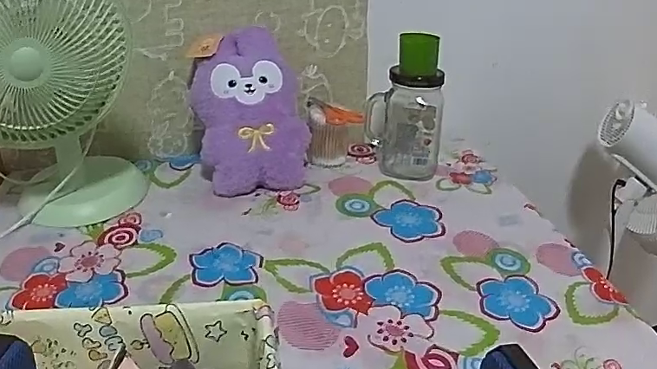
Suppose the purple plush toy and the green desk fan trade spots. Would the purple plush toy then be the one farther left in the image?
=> Yes
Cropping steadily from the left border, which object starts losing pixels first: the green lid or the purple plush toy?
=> The purple plush toy
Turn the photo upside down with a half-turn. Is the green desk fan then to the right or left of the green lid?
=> Right
